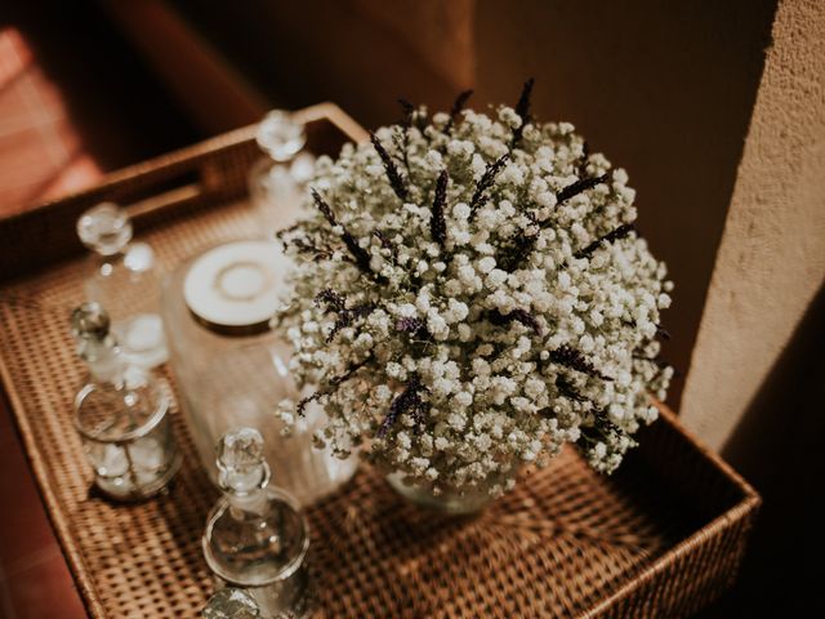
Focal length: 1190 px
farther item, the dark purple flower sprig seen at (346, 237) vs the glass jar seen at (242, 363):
the glass jar
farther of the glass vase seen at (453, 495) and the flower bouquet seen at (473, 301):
the glass vase
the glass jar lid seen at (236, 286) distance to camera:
91.9 cm
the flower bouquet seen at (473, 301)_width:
25.3 cm
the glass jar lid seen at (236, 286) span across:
8.4 cm
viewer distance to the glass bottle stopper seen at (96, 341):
92.2 cm
